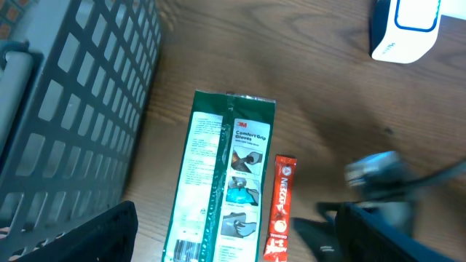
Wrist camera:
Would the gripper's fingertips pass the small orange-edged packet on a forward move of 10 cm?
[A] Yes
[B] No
[B]
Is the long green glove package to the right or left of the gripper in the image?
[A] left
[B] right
[A]
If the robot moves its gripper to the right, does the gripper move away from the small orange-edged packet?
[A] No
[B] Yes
[A]
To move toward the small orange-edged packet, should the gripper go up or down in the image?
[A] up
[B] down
[B]
